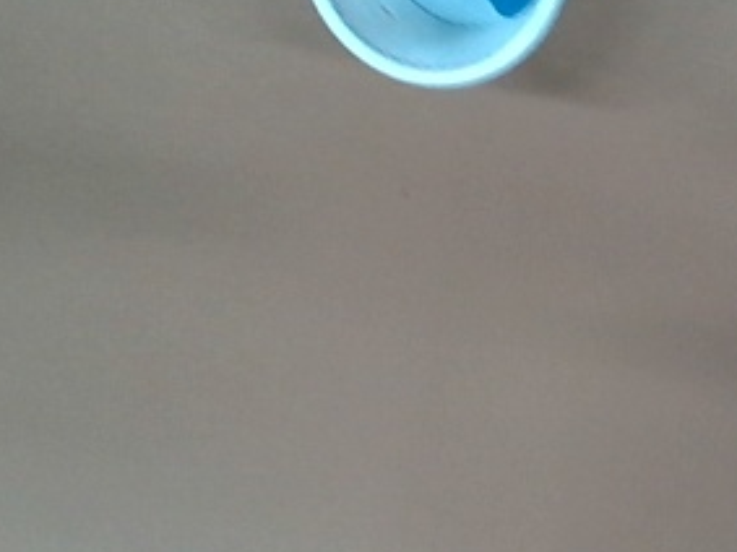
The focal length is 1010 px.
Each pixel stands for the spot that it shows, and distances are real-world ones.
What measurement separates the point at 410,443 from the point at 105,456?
0.172 m

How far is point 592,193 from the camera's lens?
0.455 m

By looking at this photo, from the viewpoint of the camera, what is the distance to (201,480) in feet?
1.867

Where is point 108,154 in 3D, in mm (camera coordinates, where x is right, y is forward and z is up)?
(-120, 505, 56)

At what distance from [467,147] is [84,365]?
0.785 ft

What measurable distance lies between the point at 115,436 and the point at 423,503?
0.561 feet

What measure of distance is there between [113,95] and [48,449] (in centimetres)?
21.0

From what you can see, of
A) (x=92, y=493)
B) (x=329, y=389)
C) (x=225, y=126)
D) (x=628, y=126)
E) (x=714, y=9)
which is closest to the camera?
(x=714, y=9)

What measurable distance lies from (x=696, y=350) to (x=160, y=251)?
0.267 metres

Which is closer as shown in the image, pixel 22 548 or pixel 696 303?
pixel 696 303

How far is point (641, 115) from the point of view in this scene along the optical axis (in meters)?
0.436

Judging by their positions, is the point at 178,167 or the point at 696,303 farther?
the point at 178,167

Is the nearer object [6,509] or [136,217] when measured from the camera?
[136,217]

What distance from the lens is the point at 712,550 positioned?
1.679 ft

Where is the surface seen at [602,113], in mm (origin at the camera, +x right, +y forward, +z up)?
(103, 440, 72)

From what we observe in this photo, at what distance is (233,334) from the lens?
52.8 cm

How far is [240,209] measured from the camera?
1.639ft

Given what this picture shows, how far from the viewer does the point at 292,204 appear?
0.493 meters

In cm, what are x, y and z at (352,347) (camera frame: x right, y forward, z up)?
(-0.7, 51.5, -3.6)

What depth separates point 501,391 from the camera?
50.5cm

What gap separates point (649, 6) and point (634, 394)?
187 millimetres

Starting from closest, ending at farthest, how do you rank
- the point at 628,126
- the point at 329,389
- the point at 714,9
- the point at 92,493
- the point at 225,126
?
the point at 714,9, the point at 628,126, the point at 225,126, the point at 329,389, the point at 92,493

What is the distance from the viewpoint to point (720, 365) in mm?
471
